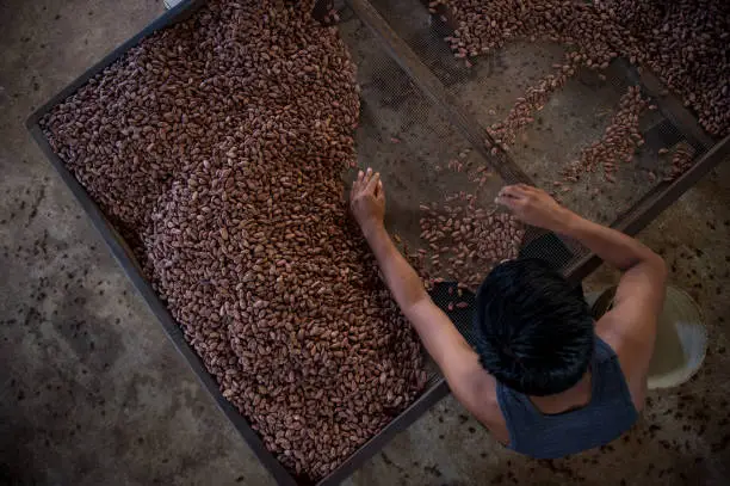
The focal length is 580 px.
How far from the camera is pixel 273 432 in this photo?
1.75 metres

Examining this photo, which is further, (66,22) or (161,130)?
(66,22)

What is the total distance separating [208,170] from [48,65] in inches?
53.5

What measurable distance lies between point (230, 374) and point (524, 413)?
34.2 inches

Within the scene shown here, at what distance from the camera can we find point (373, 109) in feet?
6.38

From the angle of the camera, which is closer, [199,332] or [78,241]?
[199,332]

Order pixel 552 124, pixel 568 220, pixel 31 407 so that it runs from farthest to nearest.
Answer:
1. pixel 31 407
2. pixel 552 124
3. pixel 568 220

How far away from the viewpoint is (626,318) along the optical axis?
1.48 meters

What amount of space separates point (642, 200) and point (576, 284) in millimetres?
420

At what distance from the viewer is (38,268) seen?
249 cm

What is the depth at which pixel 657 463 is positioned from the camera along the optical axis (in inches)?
90.6

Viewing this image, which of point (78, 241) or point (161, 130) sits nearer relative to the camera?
point (161, 130)

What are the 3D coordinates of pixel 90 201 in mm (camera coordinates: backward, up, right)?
(-1814, 130, -857)

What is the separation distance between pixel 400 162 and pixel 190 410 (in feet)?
4.48

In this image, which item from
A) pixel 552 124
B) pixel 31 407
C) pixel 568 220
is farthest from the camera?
pixel 31 407

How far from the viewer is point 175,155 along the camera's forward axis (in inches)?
69.6

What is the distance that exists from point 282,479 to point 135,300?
3.77 ft

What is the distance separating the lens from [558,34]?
1.99 metres

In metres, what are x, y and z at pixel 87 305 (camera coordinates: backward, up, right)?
(-2.46, -0.26, -1.17)

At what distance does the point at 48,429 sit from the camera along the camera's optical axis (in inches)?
95.8

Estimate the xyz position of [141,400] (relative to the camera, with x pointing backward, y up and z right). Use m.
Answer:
(-2.43, -0.66, -0.93)

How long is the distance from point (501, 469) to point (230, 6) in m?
1.98

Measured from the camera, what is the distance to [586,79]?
6.55 feet
